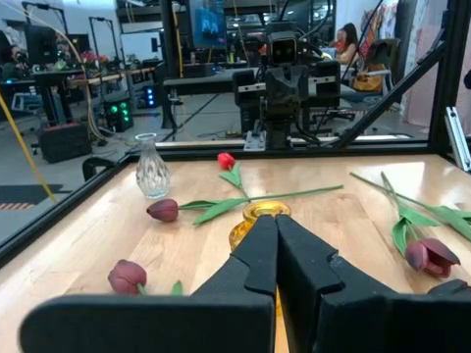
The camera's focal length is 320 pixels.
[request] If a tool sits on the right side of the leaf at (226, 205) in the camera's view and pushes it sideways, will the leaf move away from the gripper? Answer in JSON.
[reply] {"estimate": "yes"}
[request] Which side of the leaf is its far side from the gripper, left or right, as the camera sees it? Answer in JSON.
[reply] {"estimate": "left"}
